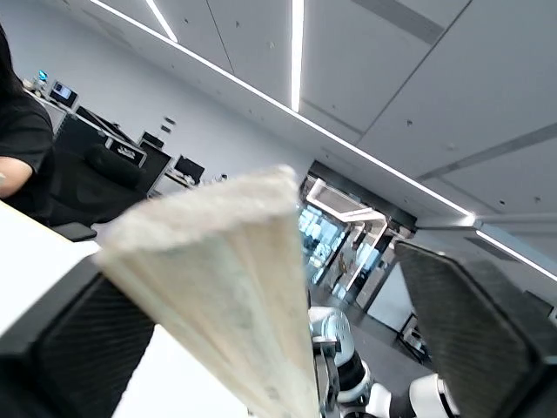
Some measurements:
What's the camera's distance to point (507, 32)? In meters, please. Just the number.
1.528

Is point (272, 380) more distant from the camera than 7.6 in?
no

